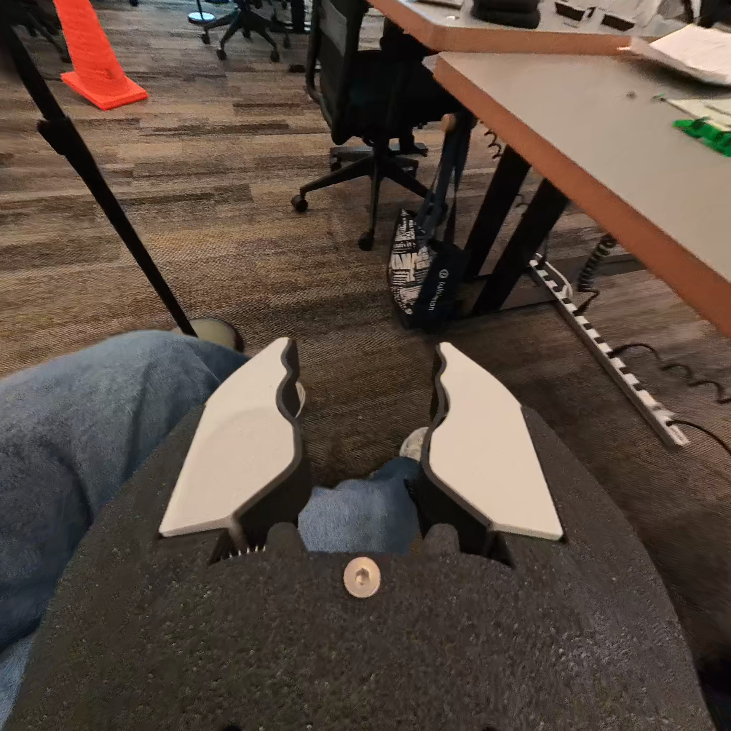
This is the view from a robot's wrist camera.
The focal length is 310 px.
> Please compare the table near (573, 118) and the orange cone near (94, 59) and say which is nearer to the camera.
The table
> Find the depth of the surface at (112, 161).
Around 1460 millimeters
> Let me know the depth of the black tripod leg near (99, 178).
Around 508 millimeters
> Which one is more in the foreground, the surface at (558, 716) or the surface at (470, 312)?
The surface at (558, 716)
> As seen in the photo, which lies farther from the camera: the surface at (717, 154) or the surface at (602, 364)?
The surface at (602, 364)
> How far is the surface at (451, 86) from me, looking through this camera?
Around 523 millimeters
